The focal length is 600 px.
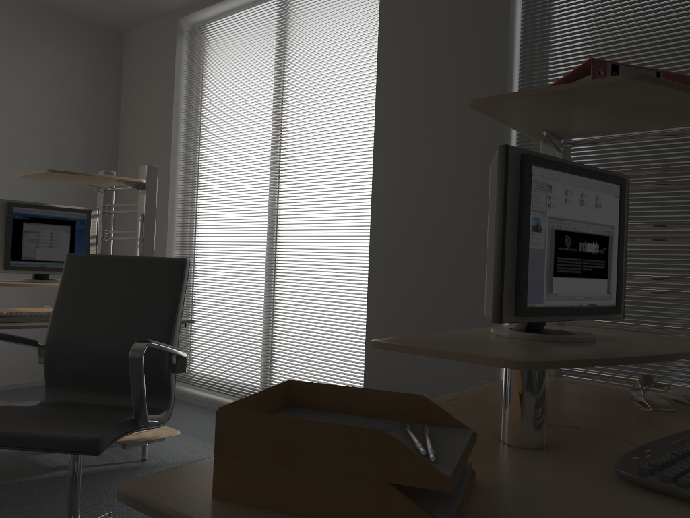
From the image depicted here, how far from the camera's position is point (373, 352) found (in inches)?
131

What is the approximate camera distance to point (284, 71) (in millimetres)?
4154

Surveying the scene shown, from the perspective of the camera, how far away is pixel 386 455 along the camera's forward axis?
2.29 ft

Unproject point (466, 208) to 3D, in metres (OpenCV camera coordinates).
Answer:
(0.61, -0.26, 3.00)

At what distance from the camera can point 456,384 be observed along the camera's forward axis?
3.00 meters

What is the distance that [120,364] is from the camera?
2.16 metres

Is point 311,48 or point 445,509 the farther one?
point 311,48

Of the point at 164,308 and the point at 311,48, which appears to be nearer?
the point at 164,308

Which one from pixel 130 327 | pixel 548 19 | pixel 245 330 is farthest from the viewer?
pixel 245 330

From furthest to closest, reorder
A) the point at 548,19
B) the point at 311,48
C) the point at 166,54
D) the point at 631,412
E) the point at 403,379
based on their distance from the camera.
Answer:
the point at 166,54, the point at 311,48, the point at 403,379, the point at 548,19, the point at 631,412

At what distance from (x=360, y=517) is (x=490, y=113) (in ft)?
3.84

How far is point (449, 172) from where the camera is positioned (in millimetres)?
3068

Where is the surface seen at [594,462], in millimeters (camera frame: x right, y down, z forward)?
(413, 336, 989)

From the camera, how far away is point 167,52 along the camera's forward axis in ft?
15.7

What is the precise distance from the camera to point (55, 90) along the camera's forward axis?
478 cm

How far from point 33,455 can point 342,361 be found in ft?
5.76

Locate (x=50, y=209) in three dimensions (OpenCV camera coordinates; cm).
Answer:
(-157, -26, 318)

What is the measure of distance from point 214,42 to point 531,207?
379cm

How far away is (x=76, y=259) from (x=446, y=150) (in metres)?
1.83

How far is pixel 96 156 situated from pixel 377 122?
2.83 metres

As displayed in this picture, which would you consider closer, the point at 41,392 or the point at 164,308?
the point at 164,308

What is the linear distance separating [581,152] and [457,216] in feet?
2.13

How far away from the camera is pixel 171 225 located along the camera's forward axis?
470cm
